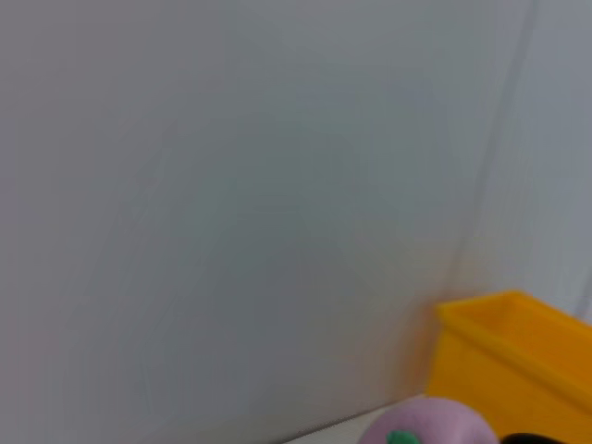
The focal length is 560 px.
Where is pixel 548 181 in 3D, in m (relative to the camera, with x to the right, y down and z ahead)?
(0.308, -0.051, 0.680)

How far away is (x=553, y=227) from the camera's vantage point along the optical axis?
732 millimetres

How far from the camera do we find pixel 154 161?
0.331 meters

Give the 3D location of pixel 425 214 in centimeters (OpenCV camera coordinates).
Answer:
(13.2, -1.0, 54.7)

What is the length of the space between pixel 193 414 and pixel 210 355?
0.154 ft

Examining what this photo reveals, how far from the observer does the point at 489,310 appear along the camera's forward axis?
55.7cm

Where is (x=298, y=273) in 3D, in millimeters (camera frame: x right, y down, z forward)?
(6, 38, 432)

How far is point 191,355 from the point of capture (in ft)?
1.299

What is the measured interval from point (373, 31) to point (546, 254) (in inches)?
18.47

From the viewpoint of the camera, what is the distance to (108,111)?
12.05 inches

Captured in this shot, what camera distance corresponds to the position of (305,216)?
417 millimetres

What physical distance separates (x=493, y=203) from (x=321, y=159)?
0.928 feet

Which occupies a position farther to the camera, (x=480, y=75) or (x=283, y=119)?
(x=480, y=75)

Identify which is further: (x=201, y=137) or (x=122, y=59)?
(x=201, y=137)

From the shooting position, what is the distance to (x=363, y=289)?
507mm

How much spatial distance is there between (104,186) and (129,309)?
83mm

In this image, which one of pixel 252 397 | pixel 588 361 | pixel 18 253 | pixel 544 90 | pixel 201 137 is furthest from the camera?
pixel 544 90

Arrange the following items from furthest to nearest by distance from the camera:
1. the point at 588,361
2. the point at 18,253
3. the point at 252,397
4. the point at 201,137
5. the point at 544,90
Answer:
the point at 544,90 > the point at 588,361 > the point at 252,397 > the point at 201,137 > the point at 18,253

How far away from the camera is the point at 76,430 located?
35.7 centimetres

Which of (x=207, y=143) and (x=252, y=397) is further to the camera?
(x=252, y=397)

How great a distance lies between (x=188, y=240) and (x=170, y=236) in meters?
0.013

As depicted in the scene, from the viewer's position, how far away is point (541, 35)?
58.0 cm

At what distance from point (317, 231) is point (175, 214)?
125 mm
